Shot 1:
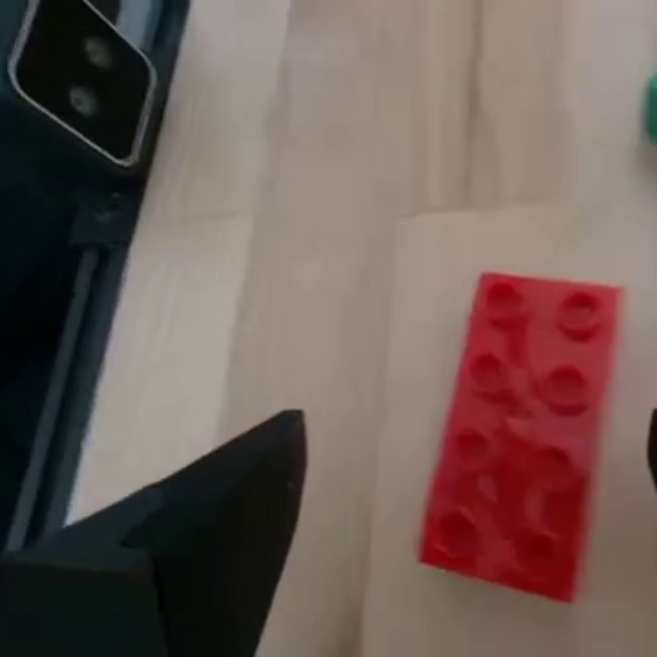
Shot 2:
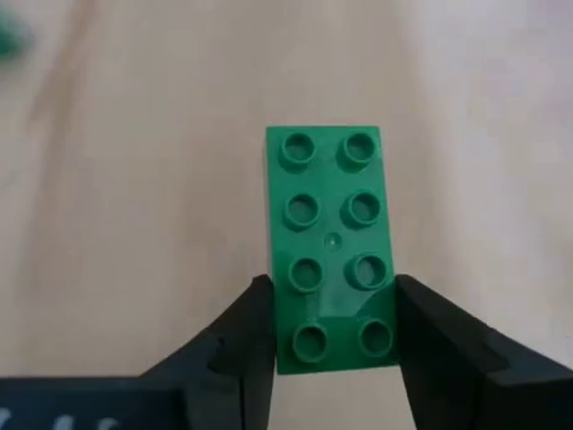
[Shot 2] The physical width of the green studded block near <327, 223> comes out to 2.9 centimetres.
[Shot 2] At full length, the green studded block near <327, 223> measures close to 5.8 centimetres.
